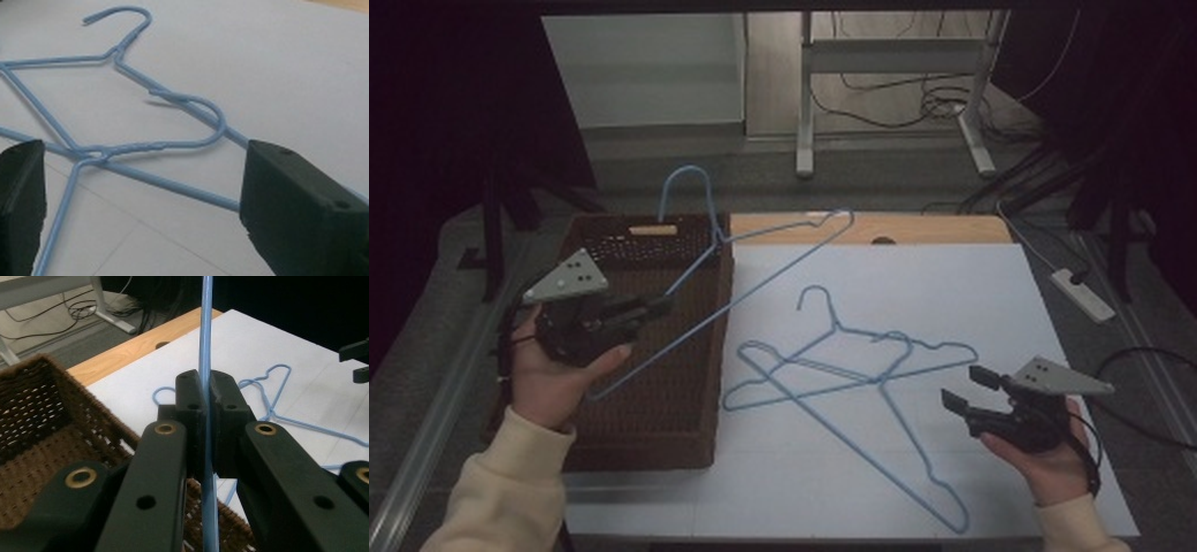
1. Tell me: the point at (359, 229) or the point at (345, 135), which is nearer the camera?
The point at (359, 229)
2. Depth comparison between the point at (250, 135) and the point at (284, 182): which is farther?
The point at (250, 135)
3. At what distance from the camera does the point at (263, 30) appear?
35.6 centimetres
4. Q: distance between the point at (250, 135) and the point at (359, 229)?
18.5 centimetres
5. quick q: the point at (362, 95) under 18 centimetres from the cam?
No
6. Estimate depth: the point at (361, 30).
36.2 centimetres
